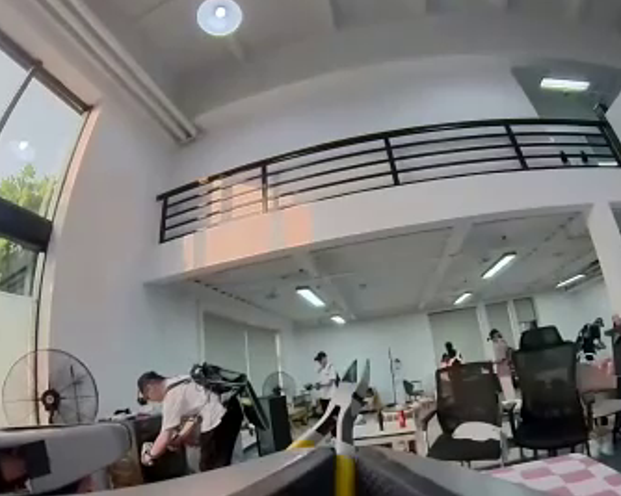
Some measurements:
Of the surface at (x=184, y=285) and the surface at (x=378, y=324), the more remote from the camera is the surface at (x=378, y=324).
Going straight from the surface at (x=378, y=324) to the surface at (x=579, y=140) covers 5.03 m.
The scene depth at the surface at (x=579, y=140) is 2.74 m.
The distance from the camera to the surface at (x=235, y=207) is 3.60 m.
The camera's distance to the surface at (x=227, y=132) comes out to 4.26 m.
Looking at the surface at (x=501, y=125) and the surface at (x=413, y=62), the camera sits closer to the surface at (x=501, y=125).
